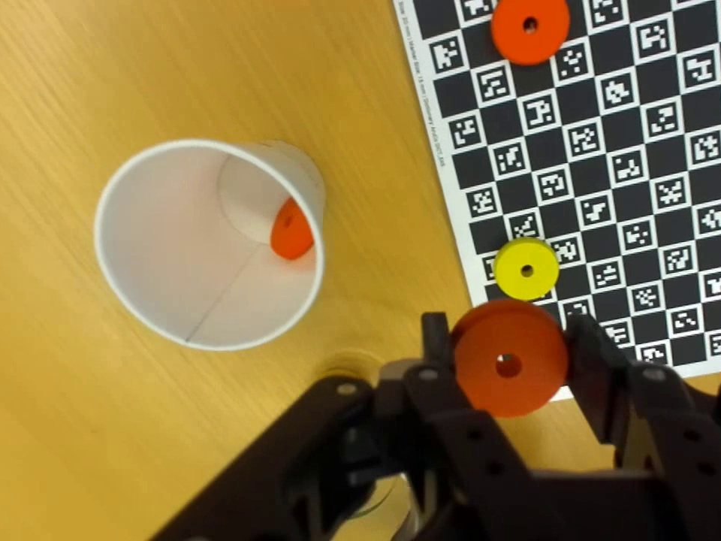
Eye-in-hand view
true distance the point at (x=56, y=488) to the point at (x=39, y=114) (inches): 10
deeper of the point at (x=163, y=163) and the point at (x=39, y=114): point at (x=39, y=114)
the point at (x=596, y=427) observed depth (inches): 5
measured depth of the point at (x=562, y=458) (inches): 15
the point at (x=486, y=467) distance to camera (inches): 3
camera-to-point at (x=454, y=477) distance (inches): 3
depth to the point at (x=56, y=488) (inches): 16
